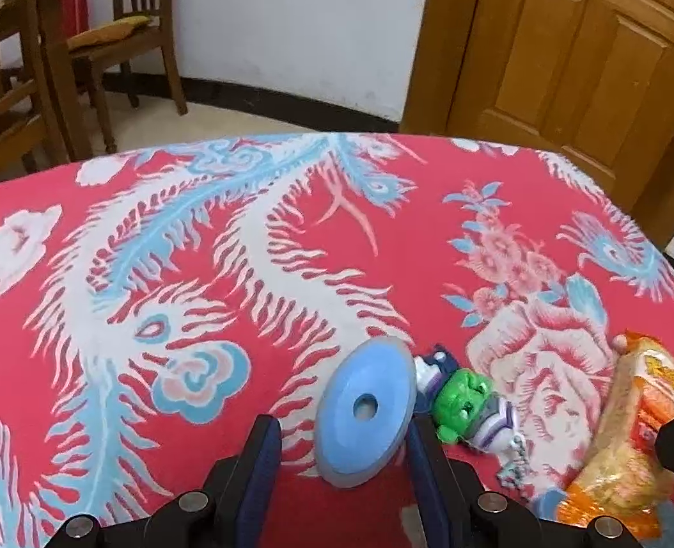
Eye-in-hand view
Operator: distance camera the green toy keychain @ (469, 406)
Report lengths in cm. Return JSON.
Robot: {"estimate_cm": 11.9}
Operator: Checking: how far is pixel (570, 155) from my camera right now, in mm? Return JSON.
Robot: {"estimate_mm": 1204}
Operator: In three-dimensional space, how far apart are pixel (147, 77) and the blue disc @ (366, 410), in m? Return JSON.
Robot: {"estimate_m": 1.971}
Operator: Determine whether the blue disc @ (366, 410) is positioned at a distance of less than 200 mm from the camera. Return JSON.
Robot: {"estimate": true}
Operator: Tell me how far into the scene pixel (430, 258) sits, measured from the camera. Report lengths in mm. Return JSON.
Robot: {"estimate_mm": 189}
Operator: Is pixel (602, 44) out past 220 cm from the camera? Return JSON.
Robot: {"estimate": false}
